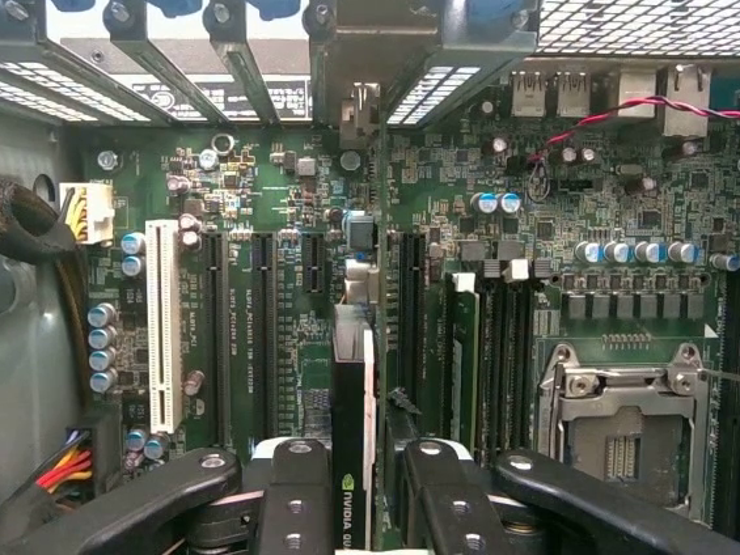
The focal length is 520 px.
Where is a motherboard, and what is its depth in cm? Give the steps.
Position in the image: (537, 287)
Endpoints: (89, 341), (725, 297)
Span in the image = sqrt((725 - 89)^2 + (341 - 297)^2) = 638 px
True span: about 27.3 cm
Depth = focal length * true span / span in the image = 520 * 27.3 / 638 = 22.3 cm
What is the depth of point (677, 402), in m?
0.223
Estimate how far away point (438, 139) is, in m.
0.215
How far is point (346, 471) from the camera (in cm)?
12.6
